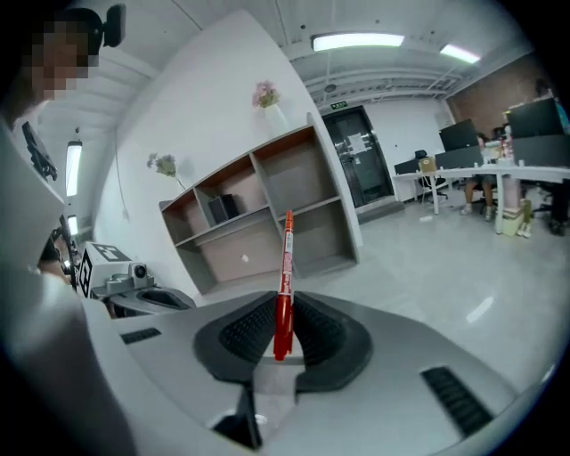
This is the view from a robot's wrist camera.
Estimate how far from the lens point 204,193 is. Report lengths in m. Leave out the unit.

0.53

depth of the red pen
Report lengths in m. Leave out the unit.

0.12

